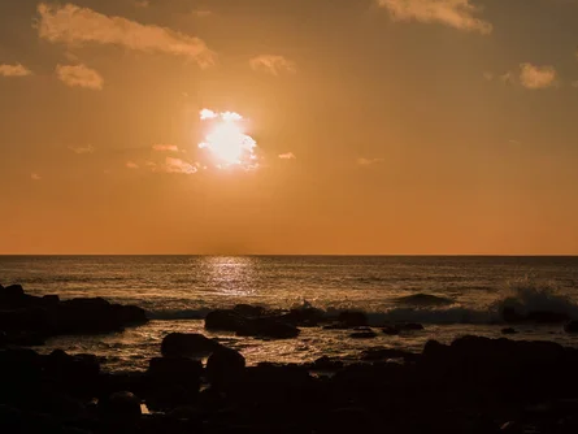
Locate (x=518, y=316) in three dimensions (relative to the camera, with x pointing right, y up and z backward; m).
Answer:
(17.78, -7.70, -50.52)

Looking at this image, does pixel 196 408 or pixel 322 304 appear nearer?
pixel 196 408

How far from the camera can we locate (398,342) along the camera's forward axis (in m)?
37.7

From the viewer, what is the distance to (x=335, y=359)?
31039 millimetres

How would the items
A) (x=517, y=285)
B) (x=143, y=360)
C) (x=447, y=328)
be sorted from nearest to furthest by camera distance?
1. (x=143, y=360)
2. (x=447, y=328)
3. (x=517, y=285)

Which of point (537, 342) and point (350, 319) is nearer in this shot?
point (537, 342)

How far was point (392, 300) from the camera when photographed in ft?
233

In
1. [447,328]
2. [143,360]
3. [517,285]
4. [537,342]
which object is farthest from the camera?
[517,285]

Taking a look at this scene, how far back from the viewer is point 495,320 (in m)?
52.2

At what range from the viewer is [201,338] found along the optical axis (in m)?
34.2

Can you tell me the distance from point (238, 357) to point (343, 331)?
19207 mm

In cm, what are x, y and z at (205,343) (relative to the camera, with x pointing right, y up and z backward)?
(-419, -640, -3384)

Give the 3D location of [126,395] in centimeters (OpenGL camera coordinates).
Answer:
(-464, -511, -1928)

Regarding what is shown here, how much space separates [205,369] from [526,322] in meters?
30.4

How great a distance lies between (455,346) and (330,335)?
1733 centimetres

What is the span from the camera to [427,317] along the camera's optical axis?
178ft

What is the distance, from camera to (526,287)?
186 ft

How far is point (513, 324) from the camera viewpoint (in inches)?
1920

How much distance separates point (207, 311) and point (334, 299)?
18.0 meters

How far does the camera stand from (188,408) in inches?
776

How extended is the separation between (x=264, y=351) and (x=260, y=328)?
7.66 metres

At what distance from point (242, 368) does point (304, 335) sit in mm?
17132

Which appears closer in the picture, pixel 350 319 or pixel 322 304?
pixel 350 319
